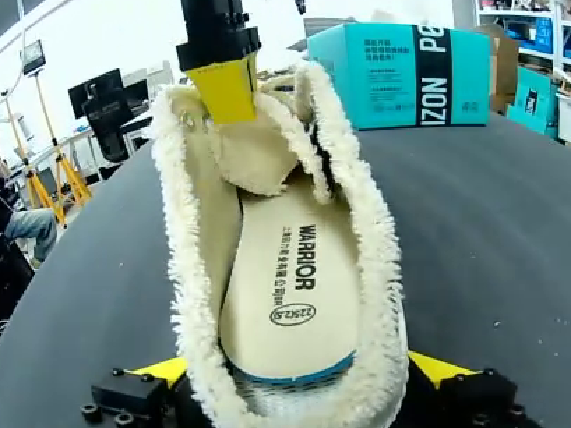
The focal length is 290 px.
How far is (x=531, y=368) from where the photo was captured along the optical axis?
0.078 m

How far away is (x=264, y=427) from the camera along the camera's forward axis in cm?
5.3

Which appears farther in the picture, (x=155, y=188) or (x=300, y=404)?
(x=155, y=188)

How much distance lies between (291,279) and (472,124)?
15.98 inches

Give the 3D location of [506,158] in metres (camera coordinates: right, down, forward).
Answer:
(0.246, -0.071, 0.260)

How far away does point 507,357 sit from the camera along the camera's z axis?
0.088m

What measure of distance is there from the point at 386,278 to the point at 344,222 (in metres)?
0.069

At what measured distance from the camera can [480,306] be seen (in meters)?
0.114

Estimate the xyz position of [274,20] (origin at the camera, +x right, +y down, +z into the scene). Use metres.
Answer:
(-0.134, -1.945, 2.466)

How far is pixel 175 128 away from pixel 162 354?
0.338ft

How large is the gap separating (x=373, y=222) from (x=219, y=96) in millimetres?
85

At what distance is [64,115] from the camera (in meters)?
2.457

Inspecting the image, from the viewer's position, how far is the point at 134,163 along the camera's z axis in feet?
1.414

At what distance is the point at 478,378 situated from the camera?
59 mm

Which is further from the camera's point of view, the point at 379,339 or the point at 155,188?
the point at 155,188

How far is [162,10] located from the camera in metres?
2.351

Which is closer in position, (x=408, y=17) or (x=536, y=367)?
(x=536, y=367)

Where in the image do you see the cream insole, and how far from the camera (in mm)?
(288,294), 111 mm
